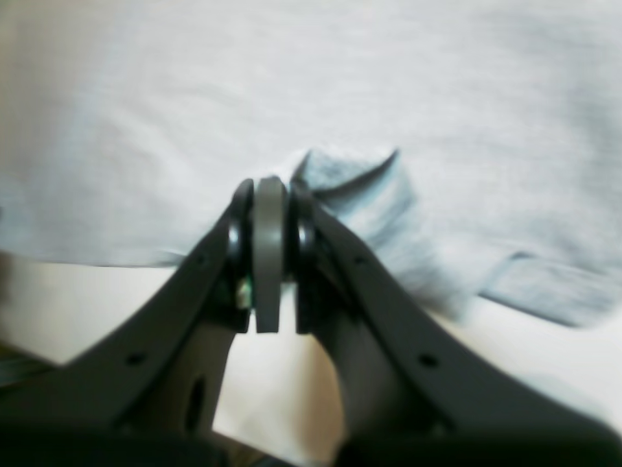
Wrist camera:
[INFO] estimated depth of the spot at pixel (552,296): 14.5 cm
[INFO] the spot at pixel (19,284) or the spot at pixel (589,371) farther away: The spot at pixel (19,284)
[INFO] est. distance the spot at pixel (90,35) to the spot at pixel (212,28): 18.0 cm
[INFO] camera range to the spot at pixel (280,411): 20.6 cm
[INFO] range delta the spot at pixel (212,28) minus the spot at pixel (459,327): 8.3 cm
